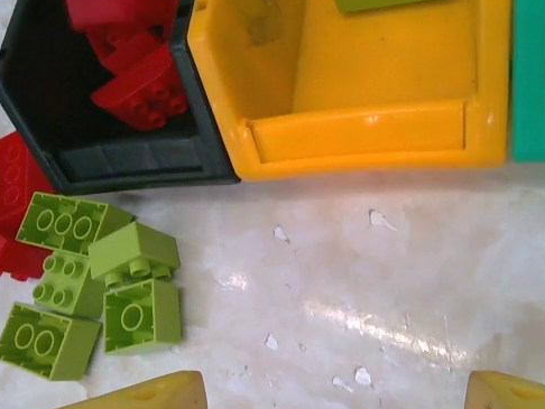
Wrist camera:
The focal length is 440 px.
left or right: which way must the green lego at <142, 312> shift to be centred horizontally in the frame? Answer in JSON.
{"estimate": "right"}

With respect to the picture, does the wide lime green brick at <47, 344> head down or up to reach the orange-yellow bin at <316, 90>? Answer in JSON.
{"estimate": "up"}

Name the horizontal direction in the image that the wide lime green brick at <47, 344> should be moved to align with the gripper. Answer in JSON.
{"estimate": "right"}

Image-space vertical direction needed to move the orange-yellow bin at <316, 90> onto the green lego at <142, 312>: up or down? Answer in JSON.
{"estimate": "down"}

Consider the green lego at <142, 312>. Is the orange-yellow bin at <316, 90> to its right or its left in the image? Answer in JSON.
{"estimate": "right"}

